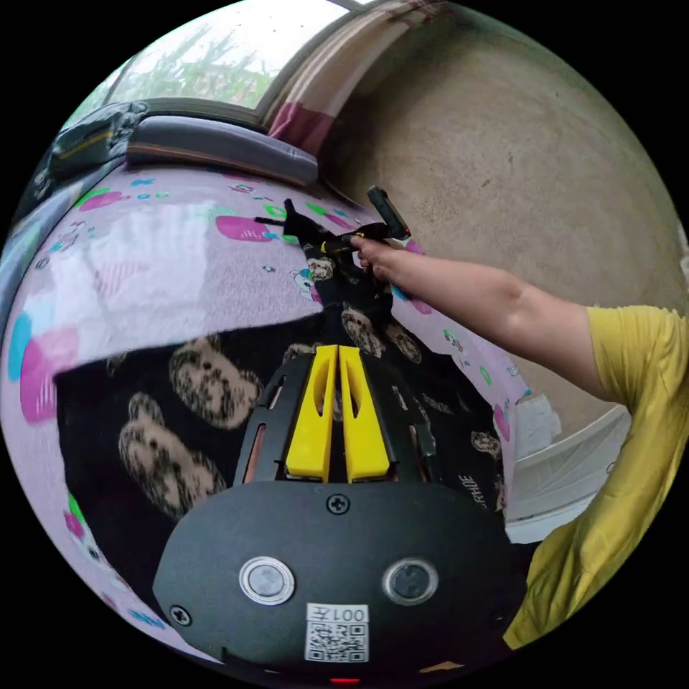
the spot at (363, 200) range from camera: 0.973 m
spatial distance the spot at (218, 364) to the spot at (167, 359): 0.055 m
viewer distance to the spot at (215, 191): 0.398 m
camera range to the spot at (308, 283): 0.362 m
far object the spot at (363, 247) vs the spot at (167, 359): The spot at (363, 247)
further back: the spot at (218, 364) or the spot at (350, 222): The spot at (350, 222)
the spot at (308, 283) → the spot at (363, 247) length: 0.125 m
